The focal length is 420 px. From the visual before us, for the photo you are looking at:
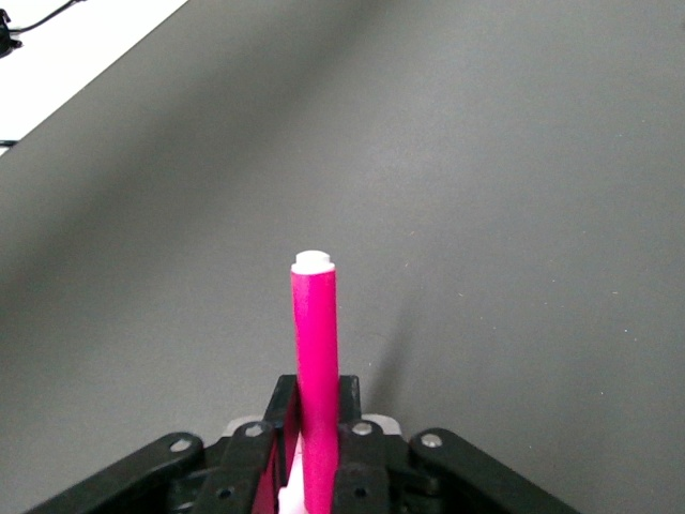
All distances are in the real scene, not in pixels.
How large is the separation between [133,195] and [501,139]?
320 mm

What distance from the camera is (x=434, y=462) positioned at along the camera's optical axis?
0.337 ft

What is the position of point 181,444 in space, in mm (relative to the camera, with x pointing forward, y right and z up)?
(110, -44, -49)

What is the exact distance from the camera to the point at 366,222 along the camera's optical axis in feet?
1.066

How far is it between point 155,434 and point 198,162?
0.722 ft

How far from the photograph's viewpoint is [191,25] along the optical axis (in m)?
0.460

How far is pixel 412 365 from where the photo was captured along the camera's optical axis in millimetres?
269

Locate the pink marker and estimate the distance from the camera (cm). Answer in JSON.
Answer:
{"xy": [317, 352], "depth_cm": 14.9}

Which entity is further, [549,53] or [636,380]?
[549,53]

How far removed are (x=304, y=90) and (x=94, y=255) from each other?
0.783 ft

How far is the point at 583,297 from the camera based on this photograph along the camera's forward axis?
291 mm

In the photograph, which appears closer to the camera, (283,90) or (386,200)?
(386,200)

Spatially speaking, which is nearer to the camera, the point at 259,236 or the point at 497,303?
the point at 497,303

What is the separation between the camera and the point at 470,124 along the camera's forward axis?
1.239 feet

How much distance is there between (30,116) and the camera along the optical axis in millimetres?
386

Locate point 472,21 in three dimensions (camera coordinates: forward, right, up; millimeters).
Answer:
(458, 141, 267)

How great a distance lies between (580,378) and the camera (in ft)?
0.863

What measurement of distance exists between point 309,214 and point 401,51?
0.227m
